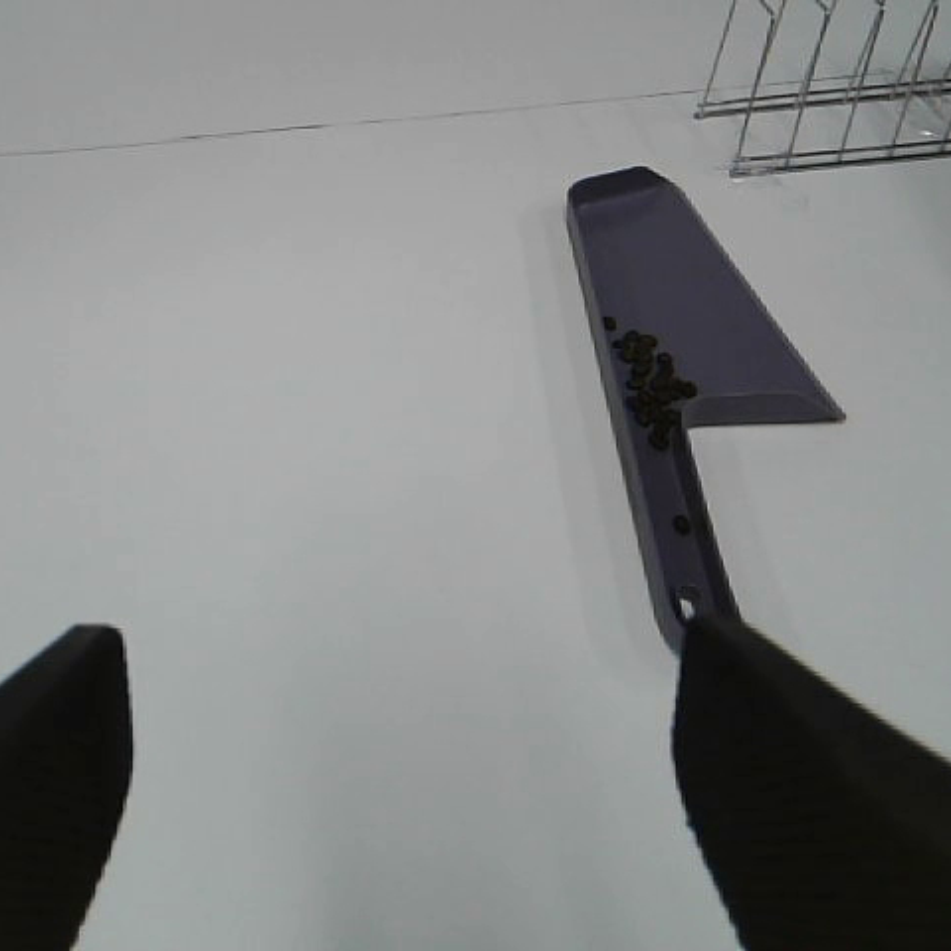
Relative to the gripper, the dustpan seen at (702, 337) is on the right.
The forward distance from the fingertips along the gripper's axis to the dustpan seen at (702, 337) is 37.9 cm.
